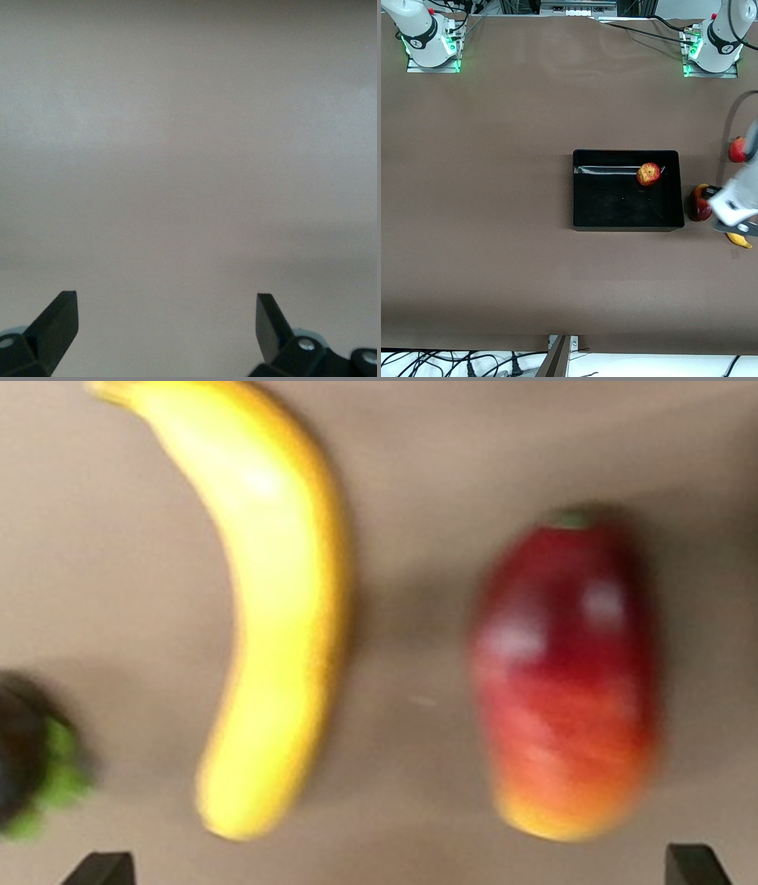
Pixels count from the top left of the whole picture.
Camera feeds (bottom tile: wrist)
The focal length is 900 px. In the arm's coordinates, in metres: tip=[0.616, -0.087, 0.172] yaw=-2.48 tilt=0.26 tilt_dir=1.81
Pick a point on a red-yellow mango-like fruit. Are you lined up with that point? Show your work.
Red-yellow mango-like fruit: pixel (564, 675)
Spot straight below the gripper: (485, 545)
Offset right in the picture ≈ 0.030 m
Offset up in the picture ≈ -0.023 m
Picture right, in the arm's axes = (cos(yaw), sin(yaw)) = (cos(-2.48), sin(-2.48)) = (-0.789, -0.614)
Picture up, in the arm's axes = (-sin(yaw), cos(yaw)) = (0.614, -0.789)
Move = offset right * picture right + offset up * picture up = 0.030 * (-0.789, -0.614) + (-0.023) * (0.614, -0.789) = (-0.038, 0.000) m
Goal = tip + move = (0.616, -0.087) + (-0.038, 0.000) = (0.578, -0.087) m
Length of the move = sqrt((-0.038)^2 + 0.000^2) = 0.038 m
Lined up (within 0.02 m)? 0.038 >= 0.02, so no
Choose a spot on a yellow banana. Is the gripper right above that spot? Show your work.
Yellow banana: pixel (269, 590)
Spot straight below the gripper: (485, 545)
Offset right in the picture ≈ -0.071 m
Offset up in the picture ≈ -0.005 m
Picture right, in the arm's axes = (cos(yaw), sin(yaw)) = (cos(-2.48), sin(-2.48)) = (-0.789, -0.614)
Picture up, in the arm's axes = (-sin(yaw), cos(yaw)) = (0.614, -0.789)
Move = offset right * picture right + offset up * picture up = -0.071 * (-0.789, -0.614) + (-0.005) * (0.614, -0.789) = (0.053, 0.048) m
Goal = tip + move = (0.616, -0.087) + (0.053, 0.048) = (0.669, -0.039) m
Length of the move = sqrt(0.053^2 + 0.048^2) = 0.072 m
Lined up (within 0.02 m)? 0.072 >= 0.02, so no
